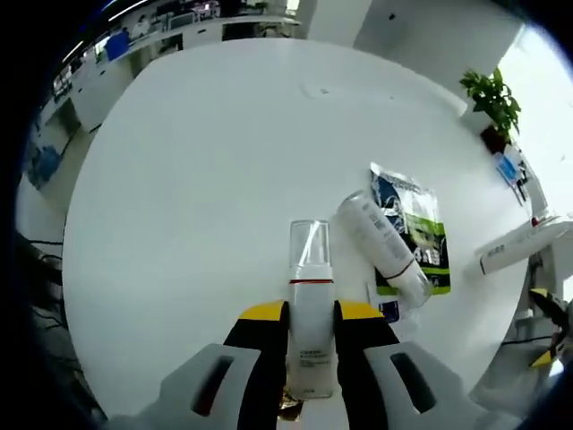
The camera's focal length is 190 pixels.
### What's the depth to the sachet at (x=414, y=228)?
0.200 m

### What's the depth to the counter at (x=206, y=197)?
0.169 m

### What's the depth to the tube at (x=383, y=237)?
0.154 m

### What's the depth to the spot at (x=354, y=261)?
0.172 m

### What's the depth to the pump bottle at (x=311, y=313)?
0.101 m

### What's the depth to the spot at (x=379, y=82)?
0.410 m

